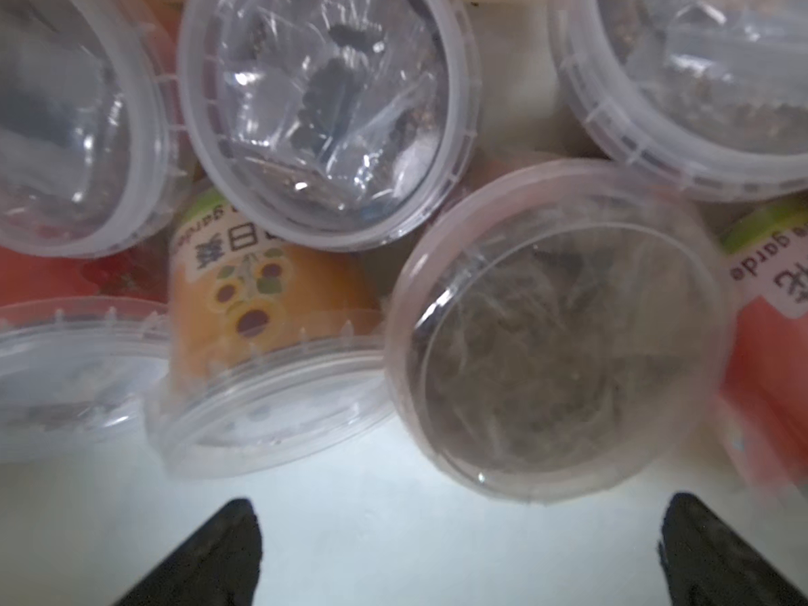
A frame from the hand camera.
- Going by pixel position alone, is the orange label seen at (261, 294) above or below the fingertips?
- Above.
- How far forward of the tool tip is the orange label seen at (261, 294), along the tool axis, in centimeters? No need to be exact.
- Around 3cm.
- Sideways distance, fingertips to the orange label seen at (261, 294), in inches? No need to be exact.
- 2in left.
